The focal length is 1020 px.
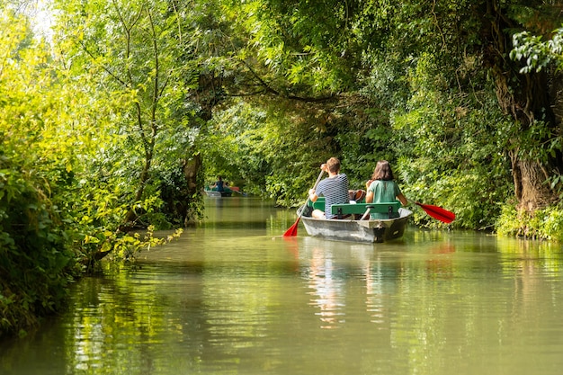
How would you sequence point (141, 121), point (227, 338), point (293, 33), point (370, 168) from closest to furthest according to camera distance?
point (227, 338), point (141, 121), point (293, 33), point (370, 168)

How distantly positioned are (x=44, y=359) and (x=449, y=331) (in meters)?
3.56

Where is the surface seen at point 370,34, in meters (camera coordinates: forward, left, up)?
(21.00, -1.82, 3.15)

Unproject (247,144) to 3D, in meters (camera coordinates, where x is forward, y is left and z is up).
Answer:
(43.97, 1.45, 1.86)

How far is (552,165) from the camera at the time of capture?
21438 mm

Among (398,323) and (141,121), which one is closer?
(398,323)

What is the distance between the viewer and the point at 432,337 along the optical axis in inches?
347

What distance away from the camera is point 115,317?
10.1 m

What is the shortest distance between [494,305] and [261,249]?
8.92 meters

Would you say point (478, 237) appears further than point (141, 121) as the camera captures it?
Yes

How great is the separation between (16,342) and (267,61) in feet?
46.7

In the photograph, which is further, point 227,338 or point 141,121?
point 141,121

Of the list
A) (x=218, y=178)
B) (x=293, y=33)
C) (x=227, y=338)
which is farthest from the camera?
(x=218, y=178)

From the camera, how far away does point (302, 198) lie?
38.2 meters

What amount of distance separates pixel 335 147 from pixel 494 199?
1175 centimetres

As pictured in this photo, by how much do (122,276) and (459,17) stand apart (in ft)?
33.0

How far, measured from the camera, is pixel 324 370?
7.45 meters

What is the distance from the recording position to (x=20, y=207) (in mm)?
9141

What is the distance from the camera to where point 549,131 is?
2075 centimetres

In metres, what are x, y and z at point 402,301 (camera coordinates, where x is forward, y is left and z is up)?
(11.22, -1.33, -1.26)

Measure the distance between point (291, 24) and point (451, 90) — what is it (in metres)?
4.91

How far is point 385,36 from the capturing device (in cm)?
2111

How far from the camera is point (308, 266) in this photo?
15.6 m
